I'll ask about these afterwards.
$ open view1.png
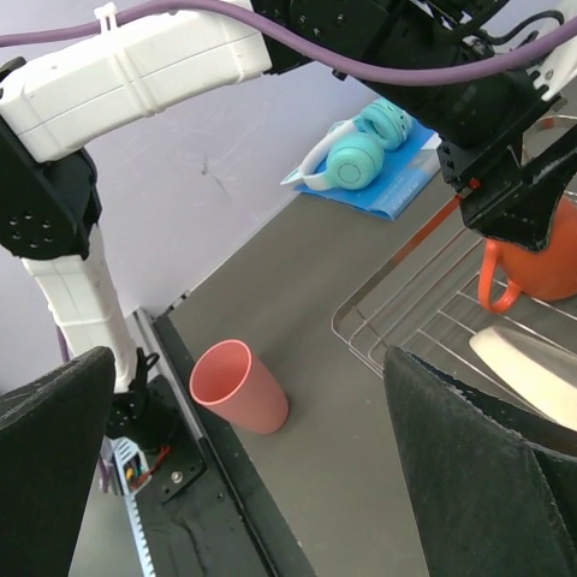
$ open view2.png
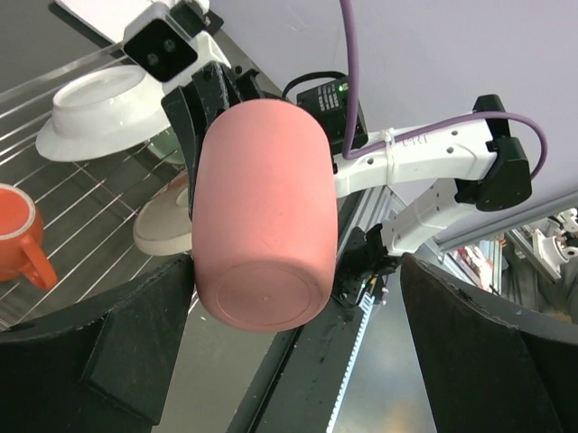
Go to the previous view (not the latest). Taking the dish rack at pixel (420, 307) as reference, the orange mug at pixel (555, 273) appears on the right side in the photo.
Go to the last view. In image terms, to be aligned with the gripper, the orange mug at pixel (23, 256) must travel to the right.
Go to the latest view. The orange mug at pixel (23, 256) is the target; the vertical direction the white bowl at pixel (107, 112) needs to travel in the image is down.
